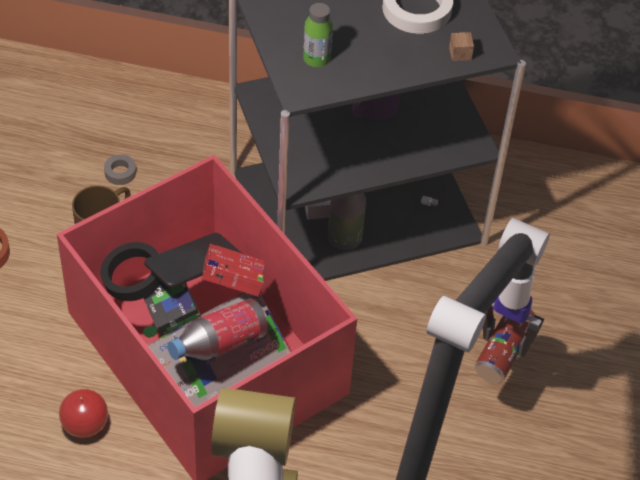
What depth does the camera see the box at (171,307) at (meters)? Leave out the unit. 2.46
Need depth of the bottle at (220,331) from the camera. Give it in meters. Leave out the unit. 2.36
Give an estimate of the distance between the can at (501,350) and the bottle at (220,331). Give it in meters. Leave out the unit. 0.45
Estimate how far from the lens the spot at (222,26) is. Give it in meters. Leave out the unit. 2.86
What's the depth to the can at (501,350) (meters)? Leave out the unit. 2.44
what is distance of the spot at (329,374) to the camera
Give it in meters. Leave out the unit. 2.44
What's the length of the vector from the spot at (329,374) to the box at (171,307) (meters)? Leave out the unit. 0.28
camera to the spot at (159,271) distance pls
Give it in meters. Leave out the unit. 2.44
